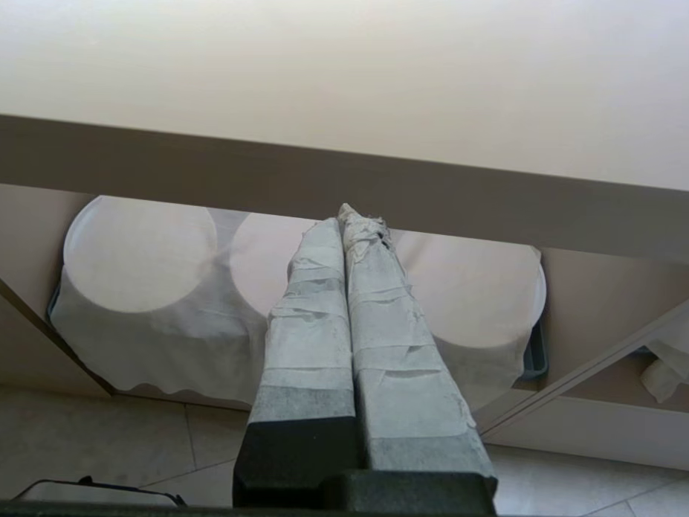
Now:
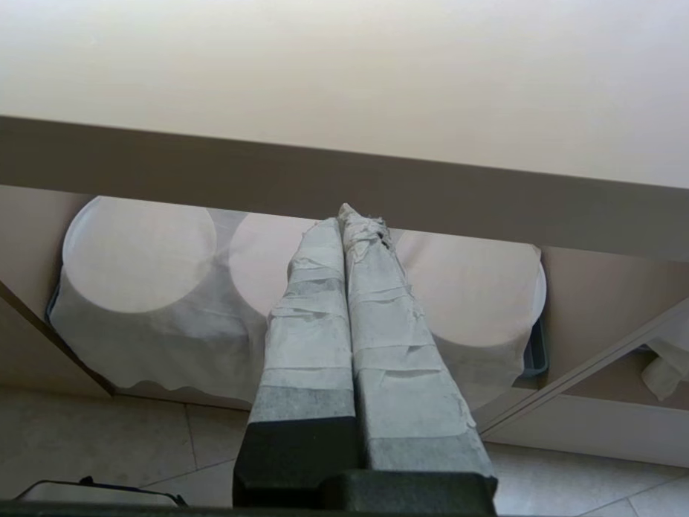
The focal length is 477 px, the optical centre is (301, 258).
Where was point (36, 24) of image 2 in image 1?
[39, 24]
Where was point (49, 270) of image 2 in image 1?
[50, 270]
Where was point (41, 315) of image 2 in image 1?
[42, 315]
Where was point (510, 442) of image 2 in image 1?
[510, 444]
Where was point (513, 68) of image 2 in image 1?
[514, 70]
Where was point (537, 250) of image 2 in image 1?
[537, 251]
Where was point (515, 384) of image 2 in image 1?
[515, 385]
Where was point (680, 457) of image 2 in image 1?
[679, 460]
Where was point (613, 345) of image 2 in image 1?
[613, 347]
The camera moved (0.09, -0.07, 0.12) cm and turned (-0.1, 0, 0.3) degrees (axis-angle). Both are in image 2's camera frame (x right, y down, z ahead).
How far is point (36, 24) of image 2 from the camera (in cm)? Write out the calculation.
In image 1: (39, 24)
Lens distortion: small
Corrected for the turn = (39, 24) rotated by (0.1, 0, -0.3) degrees = (38, 24)
Parallax in x = 38 - 36 = 2 px, too small to triangulate
Depth by eye ≈ 38.5 cm
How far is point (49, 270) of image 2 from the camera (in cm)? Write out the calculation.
In image 1: (50, 270)
Lens distortion: small
Corrected for the turn = (50, 270) rotated by (0.1, 0, -0.3) degrees = (50, 270)
Parallax in x = 50 - 49 = 1 px, too small to triangulate
Depth by eye ≈ 74.2 cm
